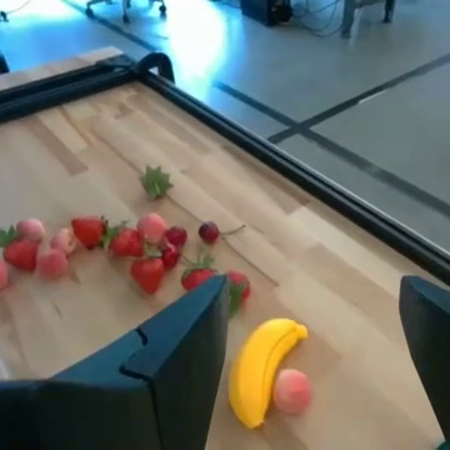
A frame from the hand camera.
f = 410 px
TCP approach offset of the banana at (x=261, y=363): 6.5in.
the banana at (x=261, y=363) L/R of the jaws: Left.
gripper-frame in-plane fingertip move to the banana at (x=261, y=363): 1.2in left / 6.3in down.
